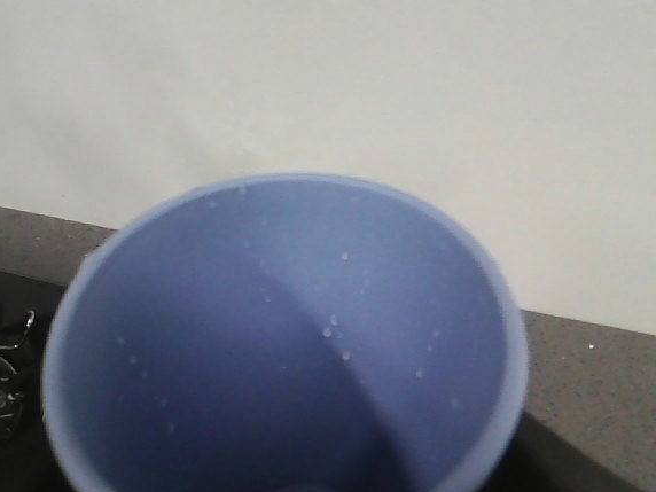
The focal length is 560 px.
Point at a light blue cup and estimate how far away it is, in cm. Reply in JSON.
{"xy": [284, 364], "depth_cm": 13.5}
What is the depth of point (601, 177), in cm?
39.5
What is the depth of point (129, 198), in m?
0.536
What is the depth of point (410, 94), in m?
0.406
